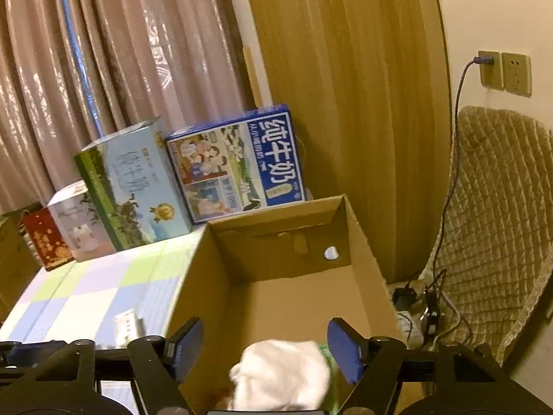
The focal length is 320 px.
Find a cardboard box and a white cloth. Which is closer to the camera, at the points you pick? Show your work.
Cardboard box: pixel (239, 164), depth ≈ 67.8 cm
White cloth: pixel (276, 376), depth ≈ 26.0 cm
Comparison: 26.0 < 67.8
Closer: white cloth
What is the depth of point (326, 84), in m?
0.680
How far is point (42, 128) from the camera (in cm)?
133.0
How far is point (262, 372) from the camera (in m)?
0.259
